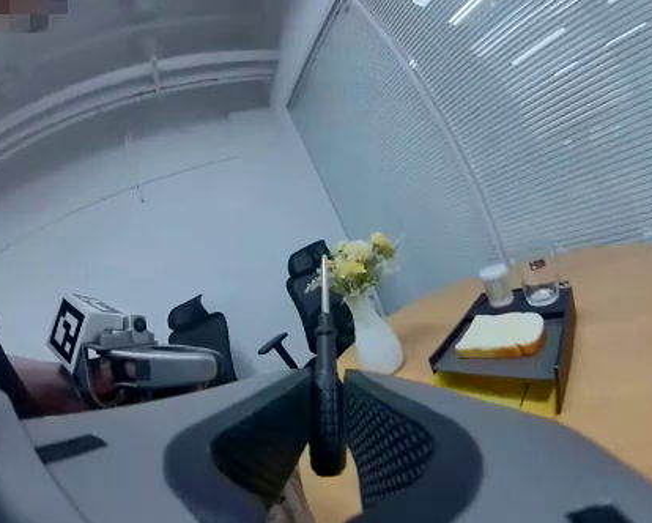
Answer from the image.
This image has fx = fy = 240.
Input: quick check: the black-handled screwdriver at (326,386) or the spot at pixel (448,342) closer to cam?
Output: The black-handled screwdriver at (326,386).
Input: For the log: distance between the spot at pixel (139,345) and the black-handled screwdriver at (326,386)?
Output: Approx. 24.2 centimetres.
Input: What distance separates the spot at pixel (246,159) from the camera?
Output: Approx. 194.2 centimetres.
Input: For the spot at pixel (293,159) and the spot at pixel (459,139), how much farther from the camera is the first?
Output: Approx. 121.8 centimetres.
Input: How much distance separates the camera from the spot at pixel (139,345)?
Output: Approx. 22.2 centimetres.
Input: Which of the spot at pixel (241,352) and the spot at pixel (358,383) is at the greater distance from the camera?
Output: The spot at pixel (241,352).
